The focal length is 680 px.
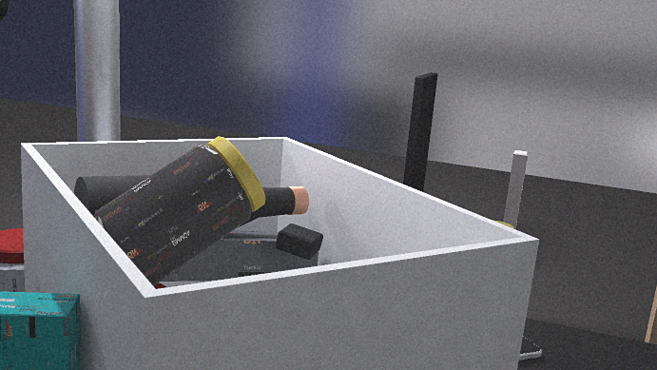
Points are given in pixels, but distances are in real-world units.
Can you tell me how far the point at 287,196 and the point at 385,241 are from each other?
0.119 m

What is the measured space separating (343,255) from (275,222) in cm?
15.1

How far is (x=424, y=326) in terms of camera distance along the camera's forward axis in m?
0.469

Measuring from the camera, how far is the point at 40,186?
59.7 cm

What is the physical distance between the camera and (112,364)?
41.8 centimetres

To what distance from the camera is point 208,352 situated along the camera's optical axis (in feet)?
1.250

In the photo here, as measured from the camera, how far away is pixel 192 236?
55.1 cm

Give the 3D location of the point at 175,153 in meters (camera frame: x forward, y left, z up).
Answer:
(0.757, 0.170, 0.035)

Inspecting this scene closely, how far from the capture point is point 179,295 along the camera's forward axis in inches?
14.27

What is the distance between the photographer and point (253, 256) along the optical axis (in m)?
0.665

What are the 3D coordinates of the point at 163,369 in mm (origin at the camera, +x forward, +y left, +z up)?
(368, 90, -100)

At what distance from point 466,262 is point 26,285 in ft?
1.551

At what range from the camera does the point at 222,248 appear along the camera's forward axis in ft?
2.121

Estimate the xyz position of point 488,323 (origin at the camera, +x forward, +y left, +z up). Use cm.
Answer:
(50.4, -11.9, -10.3)

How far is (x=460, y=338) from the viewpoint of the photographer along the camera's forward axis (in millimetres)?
492

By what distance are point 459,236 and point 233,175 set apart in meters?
0.196
